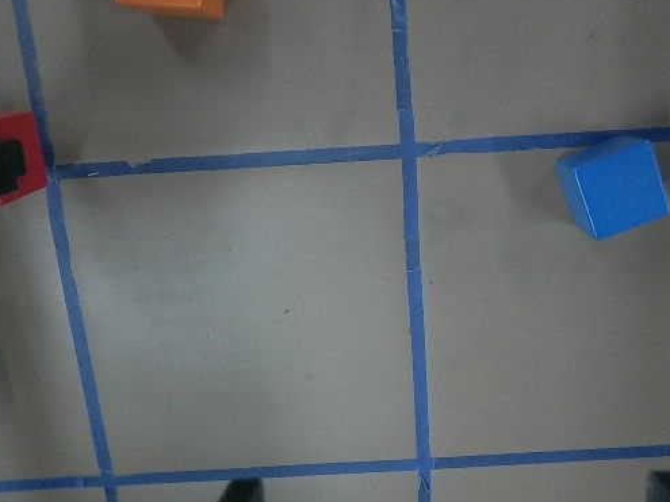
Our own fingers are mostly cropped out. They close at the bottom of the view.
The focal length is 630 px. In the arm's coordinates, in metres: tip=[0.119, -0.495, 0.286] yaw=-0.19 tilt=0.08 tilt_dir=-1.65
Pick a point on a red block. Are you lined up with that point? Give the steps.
Red block: at (3, 126)
Spot straight below the gripper: (421, 273)
Gap right in the picture ≈ -0.250 m
Gap up in the picture ≈ 0.106 m
Picture right, in the arm's axes = (cos(yaw), sin(yaw)) = (cos(-0.19), sin(-0.19)) = (0.982, -0.189)
Picture up, in the arm's axes = (-sin(yaw), cos(yaw)) = (0.189, 0.982)
Move = gap right × picture right + gap up × picture up = -0.250 × (0.982, -0.189) + 0.106 × (0.189, 0.982) = (-0.225, 0.151) m
New position = tip + move = (0.119, -0.495) + (-0.225, 0.151) = (-0.106, -0.344) m
Length of the move = √((-0.225)² + 0.151²) = 0.271 m
Lined up (within 0.02 m)? 0.271 ≥ 0.02, so no
